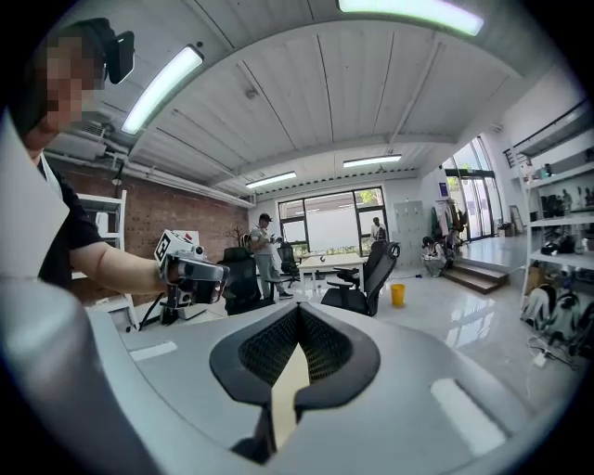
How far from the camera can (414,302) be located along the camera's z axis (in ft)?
5.675

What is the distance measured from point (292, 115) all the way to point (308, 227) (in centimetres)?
342.4

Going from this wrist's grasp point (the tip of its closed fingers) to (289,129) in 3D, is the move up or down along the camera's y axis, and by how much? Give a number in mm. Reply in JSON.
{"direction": "up", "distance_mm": 1694}

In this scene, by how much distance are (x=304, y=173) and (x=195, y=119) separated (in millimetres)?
2798

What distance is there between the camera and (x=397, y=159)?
87.64 inches

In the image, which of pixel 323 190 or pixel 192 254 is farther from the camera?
pixel 323 190

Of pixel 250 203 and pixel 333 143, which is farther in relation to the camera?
pixel 250 203

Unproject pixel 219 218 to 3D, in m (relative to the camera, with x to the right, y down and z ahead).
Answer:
(-2.238, -0.447, 3.671)

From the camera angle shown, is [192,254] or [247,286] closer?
[192,254]

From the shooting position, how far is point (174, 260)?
0.685 ft

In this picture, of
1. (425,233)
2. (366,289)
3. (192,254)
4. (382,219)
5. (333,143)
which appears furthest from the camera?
(382,219)

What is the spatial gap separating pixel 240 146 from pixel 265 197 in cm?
265.9

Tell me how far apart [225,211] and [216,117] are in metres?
2.893

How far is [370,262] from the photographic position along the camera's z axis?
186.6 cm

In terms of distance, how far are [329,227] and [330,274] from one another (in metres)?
1.475

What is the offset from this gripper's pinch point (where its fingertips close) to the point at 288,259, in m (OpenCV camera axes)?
(-0.277, 0.636, 3.710)

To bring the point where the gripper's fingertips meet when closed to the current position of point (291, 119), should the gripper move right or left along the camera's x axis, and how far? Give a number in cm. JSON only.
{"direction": "left", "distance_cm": 8.8}

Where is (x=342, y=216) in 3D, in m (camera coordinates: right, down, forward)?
(1.400, -0.568, 4.399)

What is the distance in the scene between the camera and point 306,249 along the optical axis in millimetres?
4728

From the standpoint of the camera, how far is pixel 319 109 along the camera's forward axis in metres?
1.538

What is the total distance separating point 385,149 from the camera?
2497 mm

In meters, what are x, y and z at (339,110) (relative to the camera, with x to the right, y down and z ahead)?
(0.569, -1.729, 1.552)

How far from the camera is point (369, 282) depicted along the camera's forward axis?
144.4cm

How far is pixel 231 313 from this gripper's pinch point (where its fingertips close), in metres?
1.764

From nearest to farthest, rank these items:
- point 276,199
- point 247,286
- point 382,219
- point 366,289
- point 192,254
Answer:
point 192,254
point 366,289
point 247,286
point 382,219
point 276,199

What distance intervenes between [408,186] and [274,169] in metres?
4.004

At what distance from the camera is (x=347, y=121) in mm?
1748
